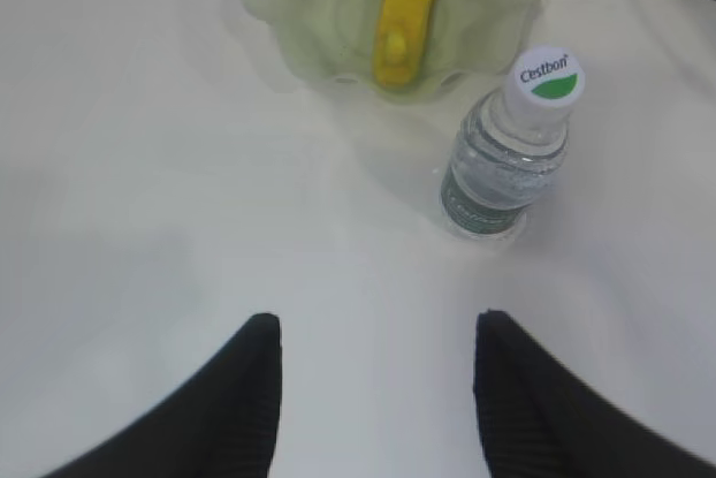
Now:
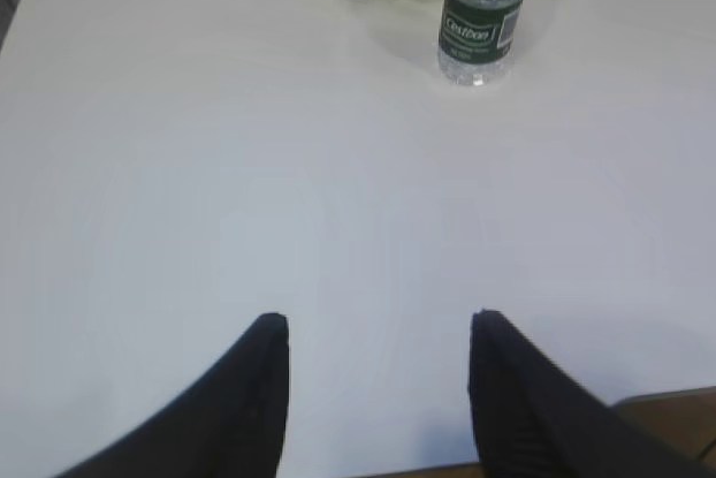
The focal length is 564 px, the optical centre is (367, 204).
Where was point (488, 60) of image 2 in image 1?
[497, 232]
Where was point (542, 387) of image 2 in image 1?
on the gripper
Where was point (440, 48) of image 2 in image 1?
[444, 207]
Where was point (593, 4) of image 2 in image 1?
[626, 104]
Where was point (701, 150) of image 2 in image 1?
out of view
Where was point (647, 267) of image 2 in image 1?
out of view
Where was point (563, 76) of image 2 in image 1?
[587, 225]
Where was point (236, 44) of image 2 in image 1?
[199, 180]
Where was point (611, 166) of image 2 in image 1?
[638, 364]
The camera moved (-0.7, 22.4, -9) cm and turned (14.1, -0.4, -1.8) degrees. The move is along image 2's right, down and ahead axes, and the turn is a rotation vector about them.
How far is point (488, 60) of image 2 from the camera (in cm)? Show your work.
Same point in image 1: (497, 232)
Lens distortion: small
Corrected for the turn = (497, 232) rotated by (-14.1, 0.4, 1.8) degrees = (504, 380)
Disparity in y = 380 - 60 = 320 px
Pixels from centre = 380 - 204 = 176 px
Depth = (focal length * move down - pixels from centre * move ahead) / disparity = (564 * 22.4 - 176 * (-9)) / 320 = (12633.6 - (-1584)) / 320 = 14217.6 / 320 = 44.4 cm
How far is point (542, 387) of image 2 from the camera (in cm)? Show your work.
Same point in image 1: it moves with the camera, so can't triangulate
Estimated depth ≈ 8.7 cm
